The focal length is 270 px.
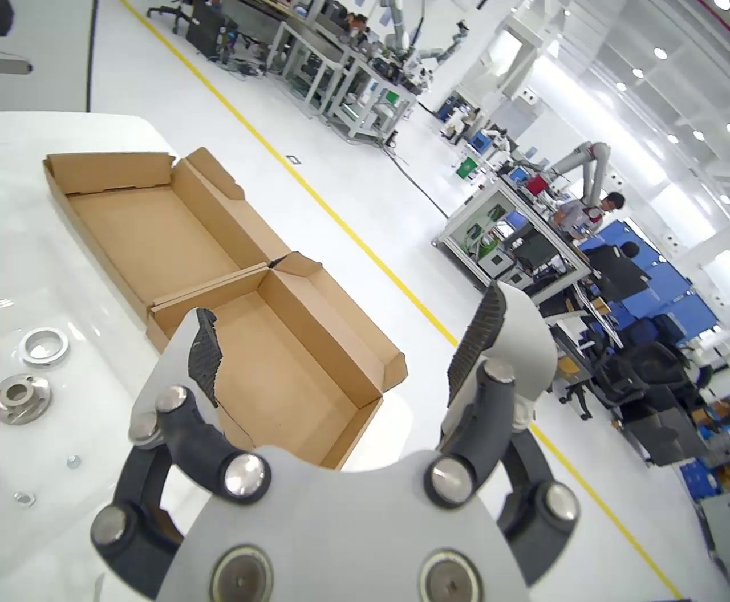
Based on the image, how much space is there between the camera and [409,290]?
2.222 meters

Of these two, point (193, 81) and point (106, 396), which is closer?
point (106, 396)

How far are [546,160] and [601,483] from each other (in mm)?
5026

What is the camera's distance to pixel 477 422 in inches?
2.74

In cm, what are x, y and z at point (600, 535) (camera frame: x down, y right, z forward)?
(180.5, 182.5, 175.1)

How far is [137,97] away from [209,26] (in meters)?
1.522

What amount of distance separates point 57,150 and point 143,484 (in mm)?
726

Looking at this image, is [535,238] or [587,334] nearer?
[587,334]

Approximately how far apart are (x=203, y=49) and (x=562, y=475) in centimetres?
499.8

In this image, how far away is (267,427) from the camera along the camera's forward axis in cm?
40.9

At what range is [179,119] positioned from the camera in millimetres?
1894

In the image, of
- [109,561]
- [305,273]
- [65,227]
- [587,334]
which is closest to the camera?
[109,561]

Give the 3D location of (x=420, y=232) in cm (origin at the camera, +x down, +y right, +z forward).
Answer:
(-61.1, 73.6, 302.3)

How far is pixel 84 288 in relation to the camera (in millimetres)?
382

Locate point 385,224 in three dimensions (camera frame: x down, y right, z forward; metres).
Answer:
(-0.619, 0.312, 2.686)

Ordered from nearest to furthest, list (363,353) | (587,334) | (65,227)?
(65,227), (363,353), (587,334)

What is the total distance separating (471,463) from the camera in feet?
0.203

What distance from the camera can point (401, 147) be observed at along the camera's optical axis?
4720 mm

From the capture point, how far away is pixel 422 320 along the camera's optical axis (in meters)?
2.072

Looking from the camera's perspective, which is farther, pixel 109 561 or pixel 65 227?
pixel 65 227

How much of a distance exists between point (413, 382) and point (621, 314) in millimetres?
3516

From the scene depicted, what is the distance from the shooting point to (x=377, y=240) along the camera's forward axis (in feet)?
7.926

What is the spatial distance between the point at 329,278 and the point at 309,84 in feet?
13.994
